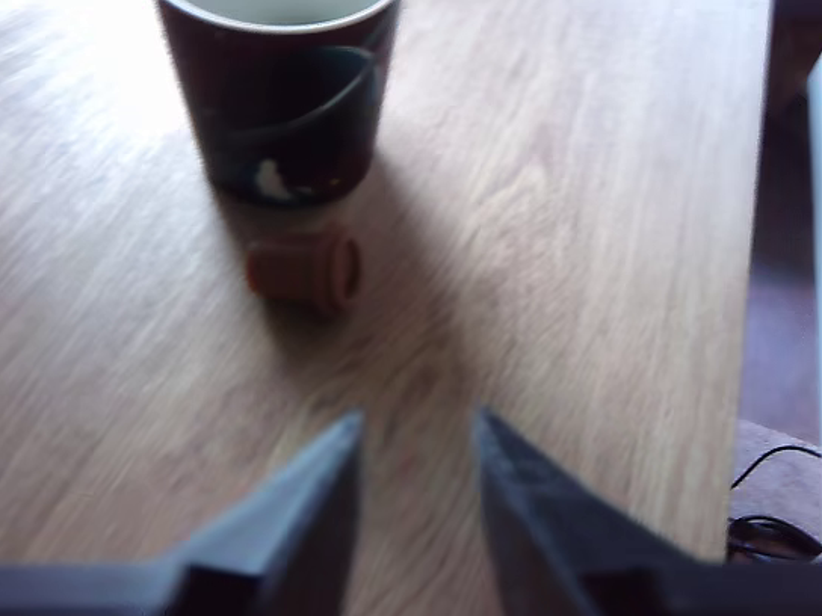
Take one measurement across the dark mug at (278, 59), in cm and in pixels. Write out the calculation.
True size: about 6.8 cm
Edge pixels: (174, 59), (389, 59)
Apparent size = 389 - 174 = 215 px
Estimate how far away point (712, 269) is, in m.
0.257
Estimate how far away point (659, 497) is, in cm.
20.0
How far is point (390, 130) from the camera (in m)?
0.292
